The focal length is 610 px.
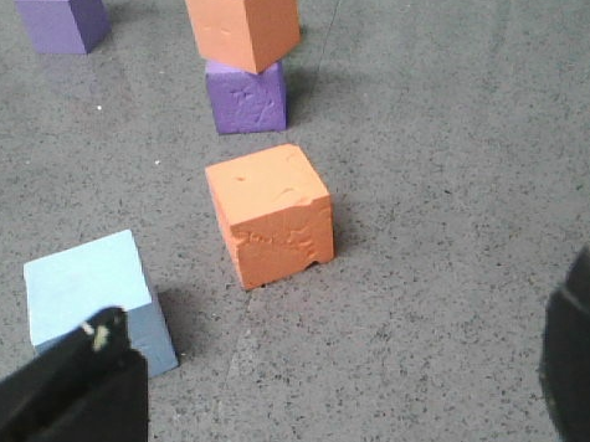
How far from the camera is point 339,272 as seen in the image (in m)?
0.399

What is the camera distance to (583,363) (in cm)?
9.8

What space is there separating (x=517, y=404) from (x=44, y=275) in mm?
260

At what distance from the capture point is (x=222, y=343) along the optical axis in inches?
14.54

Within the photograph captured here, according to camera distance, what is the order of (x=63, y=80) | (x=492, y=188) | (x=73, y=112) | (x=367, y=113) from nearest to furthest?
(x=492, y=188) → (x=367, y=113) → (x=73, y=112) → (x=63, y=80)

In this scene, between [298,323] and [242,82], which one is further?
[242,82]

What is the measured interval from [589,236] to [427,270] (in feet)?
0.367

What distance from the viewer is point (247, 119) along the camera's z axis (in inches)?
20.03

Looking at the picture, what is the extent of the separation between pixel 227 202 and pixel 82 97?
28.9 cm

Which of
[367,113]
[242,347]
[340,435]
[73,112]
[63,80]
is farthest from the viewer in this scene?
[63,80]

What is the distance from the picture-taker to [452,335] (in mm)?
357

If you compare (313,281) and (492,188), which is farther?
(492,188)

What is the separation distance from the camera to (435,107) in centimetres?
52.1

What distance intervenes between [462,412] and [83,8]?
537 mm

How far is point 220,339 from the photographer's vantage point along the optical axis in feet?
1.219

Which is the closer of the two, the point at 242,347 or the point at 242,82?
the point at 242,347

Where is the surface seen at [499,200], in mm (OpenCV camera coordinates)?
(147, -15, 433)

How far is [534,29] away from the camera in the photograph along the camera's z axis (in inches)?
23.87

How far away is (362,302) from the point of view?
38.0cm

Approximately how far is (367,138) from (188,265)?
18.3 centimetres

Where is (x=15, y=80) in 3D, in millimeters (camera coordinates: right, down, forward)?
(-276, -140, 618)

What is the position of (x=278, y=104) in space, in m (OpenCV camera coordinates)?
(-0.013, -0.095, 0.499)

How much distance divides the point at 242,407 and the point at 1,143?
34.4cm
